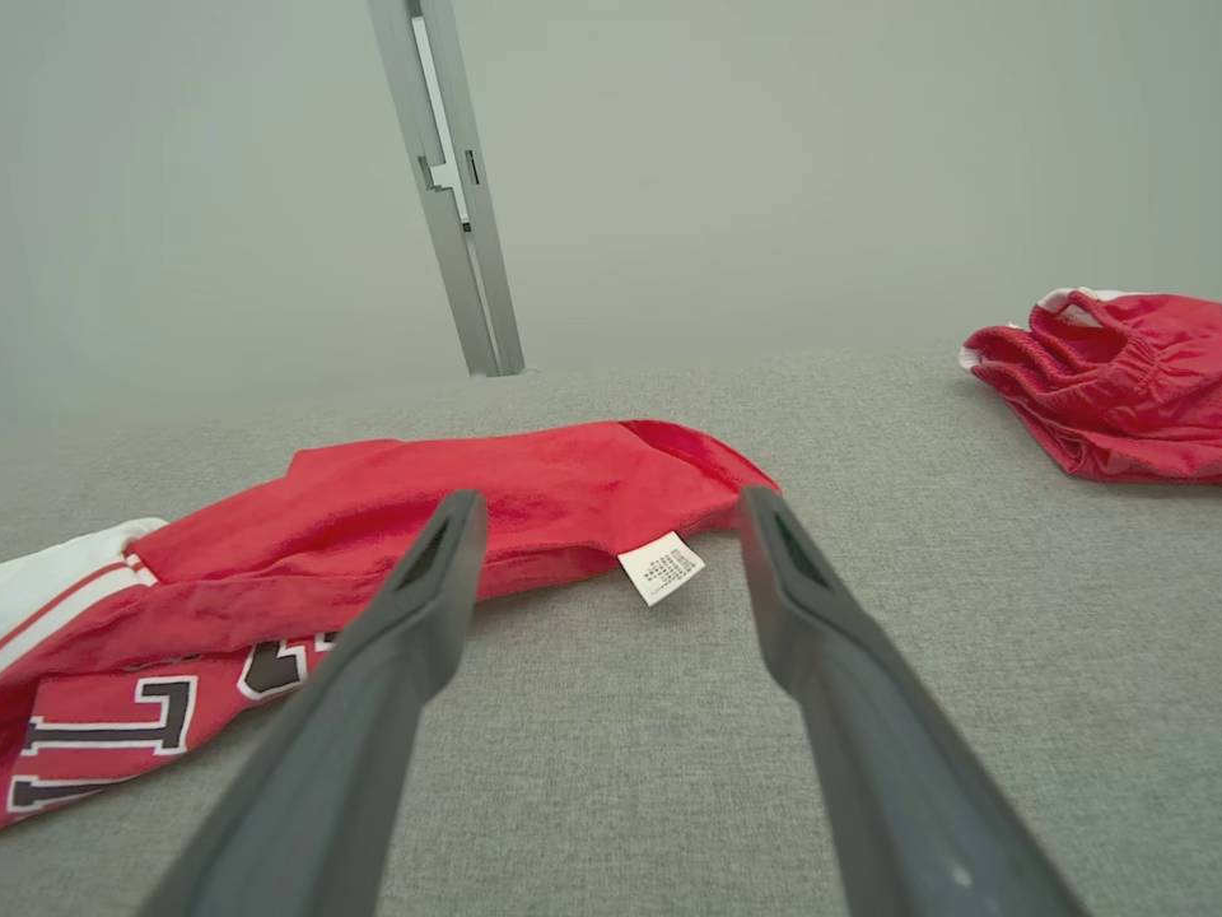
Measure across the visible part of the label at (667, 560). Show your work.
Actual span ≈ 2.7 cm
Opposite edges: (633, 583), (688, 546)
Span in the image = √((688 − 633)² + (583 − 546)²) = 66 px
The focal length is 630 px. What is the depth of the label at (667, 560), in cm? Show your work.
Distance = focal length × actual span / span in the image = 630 × 2.7 / 66 = 25.8 cm
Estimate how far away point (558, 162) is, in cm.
68.9
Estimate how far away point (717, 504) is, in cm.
26.9
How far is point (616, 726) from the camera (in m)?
0.213
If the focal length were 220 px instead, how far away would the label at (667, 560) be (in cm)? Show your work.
Distance = focal length × actual span / span in the image = 220 × 2.7 / 66 = 9.0 cm
